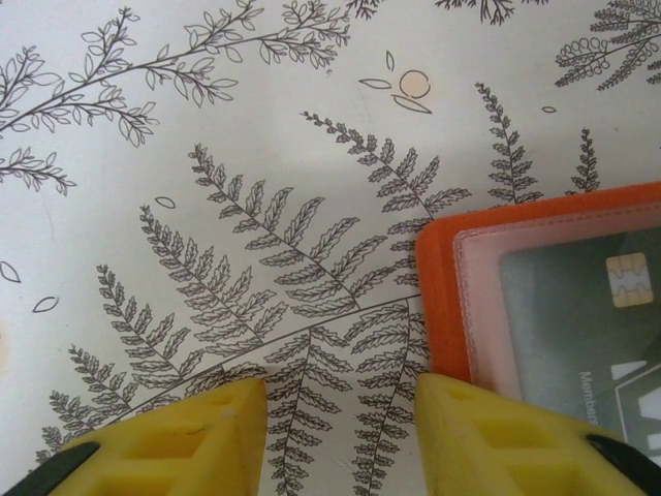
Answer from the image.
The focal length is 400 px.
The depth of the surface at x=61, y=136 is 100mm.
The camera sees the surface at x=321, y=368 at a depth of 97mm.
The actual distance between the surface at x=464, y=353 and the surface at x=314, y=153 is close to 59mm.
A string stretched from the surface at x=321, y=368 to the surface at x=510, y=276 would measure 49mm.
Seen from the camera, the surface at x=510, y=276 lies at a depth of 88mm.
